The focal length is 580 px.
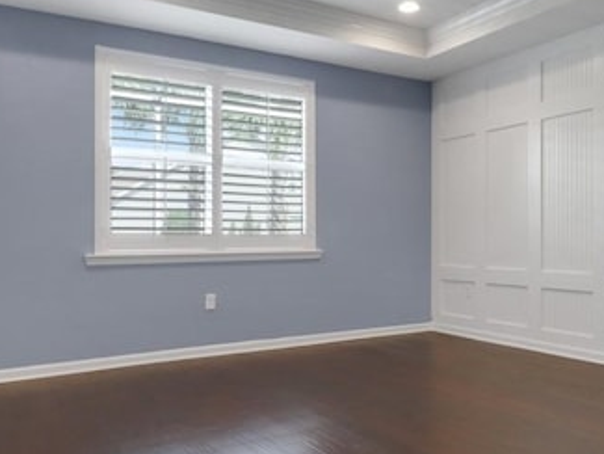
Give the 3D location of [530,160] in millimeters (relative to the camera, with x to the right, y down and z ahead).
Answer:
(1926, -551, 4749)

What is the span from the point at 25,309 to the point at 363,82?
3403 millimetres

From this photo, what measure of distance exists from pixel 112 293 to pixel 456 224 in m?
3.17

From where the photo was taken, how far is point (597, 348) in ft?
13.5

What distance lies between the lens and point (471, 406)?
3.08m

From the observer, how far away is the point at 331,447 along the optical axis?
251cm

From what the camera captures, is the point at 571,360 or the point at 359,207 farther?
the point at 359,207

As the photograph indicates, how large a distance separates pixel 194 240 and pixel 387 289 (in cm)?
196

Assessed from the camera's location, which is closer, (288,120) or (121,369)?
(121,369)

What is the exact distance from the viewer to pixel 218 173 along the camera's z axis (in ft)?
15.4

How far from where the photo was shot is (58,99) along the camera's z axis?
13.7ft

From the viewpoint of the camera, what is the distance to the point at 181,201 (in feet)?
14.9

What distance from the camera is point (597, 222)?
4.18 metres

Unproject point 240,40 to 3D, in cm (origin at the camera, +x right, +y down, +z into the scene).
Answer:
(-46, -144, 462)

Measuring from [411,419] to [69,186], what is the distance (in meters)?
2.81

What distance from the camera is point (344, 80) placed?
17.5 ft

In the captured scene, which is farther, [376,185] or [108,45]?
[376,185]

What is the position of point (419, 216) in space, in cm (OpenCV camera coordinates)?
(119, -10, 574)

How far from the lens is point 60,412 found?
10.3 ft

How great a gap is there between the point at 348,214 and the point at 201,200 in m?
1.39

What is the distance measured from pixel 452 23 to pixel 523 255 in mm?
2019
